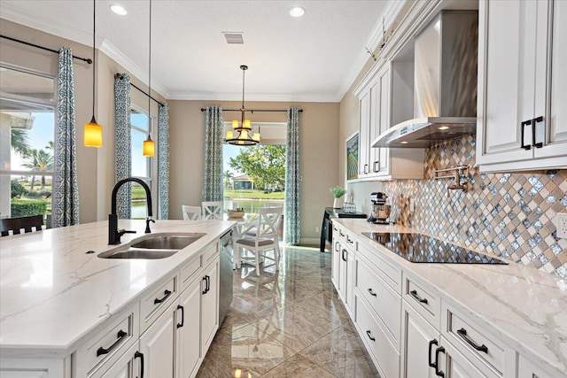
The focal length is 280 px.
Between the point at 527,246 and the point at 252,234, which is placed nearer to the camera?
the point at 527,246

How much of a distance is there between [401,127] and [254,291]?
2.52m

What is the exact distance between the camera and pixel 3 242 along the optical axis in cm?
173

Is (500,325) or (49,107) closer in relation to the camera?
(500,325)

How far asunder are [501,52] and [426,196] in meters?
1.38

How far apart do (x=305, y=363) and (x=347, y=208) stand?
9.96 ft

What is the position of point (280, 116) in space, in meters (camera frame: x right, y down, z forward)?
(-0.07, -1.55, 6.01)

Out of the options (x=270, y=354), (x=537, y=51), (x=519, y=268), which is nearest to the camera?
(x=537, y=51)

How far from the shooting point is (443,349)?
109 cm

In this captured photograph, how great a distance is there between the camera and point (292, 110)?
5.88 meters

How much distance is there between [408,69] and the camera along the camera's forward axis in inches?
92.7

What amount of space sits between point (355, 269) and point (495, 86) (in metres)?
1.66

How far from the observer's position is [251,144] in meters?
4.72

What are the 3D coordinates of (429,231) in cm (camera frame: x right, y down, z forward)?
(120, 35, 231)

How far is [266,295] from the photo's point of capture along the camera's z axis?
10.7 feet

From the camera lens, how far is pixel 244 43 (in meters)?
3.81

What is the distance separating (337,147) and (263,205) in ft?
6.80

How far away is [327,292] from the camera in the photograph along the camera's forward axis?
3383 mm

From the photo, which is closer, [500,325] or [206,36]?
[500,325]

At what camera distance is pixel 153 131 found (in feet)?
18.8

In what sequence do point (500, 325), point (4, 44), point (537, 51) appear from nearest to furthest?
1. point (500, 325)
2. point (537, 51)
3. point (4, 44)

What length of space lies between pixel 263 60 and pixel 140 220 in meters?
2.93

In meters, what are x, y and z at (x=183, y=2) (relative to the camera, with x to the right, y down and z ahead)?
(-1.05, -1.97, 2.96)
